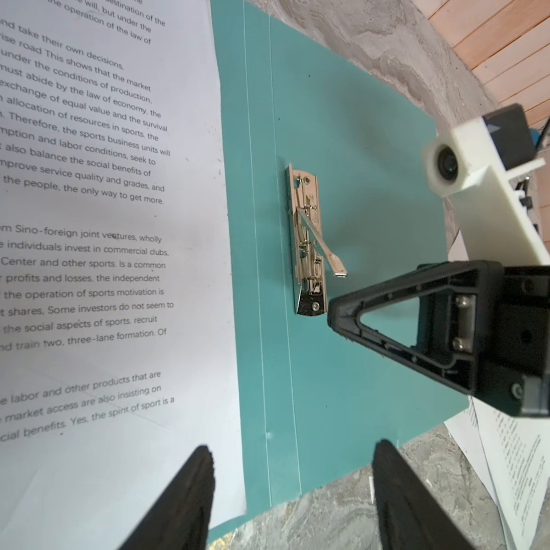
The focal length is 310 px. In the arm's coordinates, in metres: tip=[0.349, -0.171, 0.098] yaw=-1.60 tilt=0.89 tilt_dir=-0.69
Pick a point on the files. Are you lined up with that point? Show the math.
Files: pixel (52, 239)
Spot straight below the gripper: (191, 414)
Error right in the picture ~ -0.066 m
Error up in the picture ~ 0.075 m
Picture right, in the arm's axes = (cos(yaw), sin(yaw)) = (cos(-1.60), sin(-1.60)) = (-0.029, -1.000)
Picture up, in the arm's axes = (-sin(yaw), cos(yaw)) = (1.000, -0.029)
Move = error right * picture right + error up * picture up = -0.066 * (-0.029, -1.000) + 0.075 * (1.000, -0.029) = (0.077, 0.064) m
Goal = tip + move = (0.349, -0.171) + (0.077, 0.064) = (0.426, -0.107) m
Distance to move = sqrt(0.077**2 + 0.064**2) = 0.100 m
Lined up (within 0.02 m)? 0.100 >= 0.02, so no
